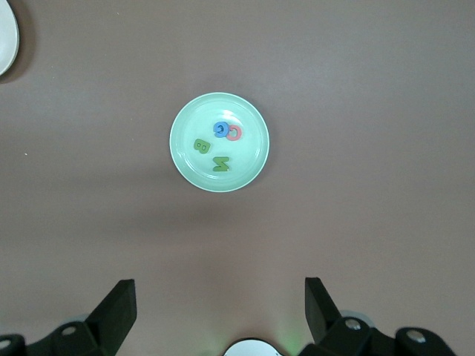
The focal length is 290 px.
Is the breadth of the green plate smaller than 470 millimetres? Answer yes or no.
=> yes
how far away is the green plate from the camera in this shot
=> around 582 millimetres
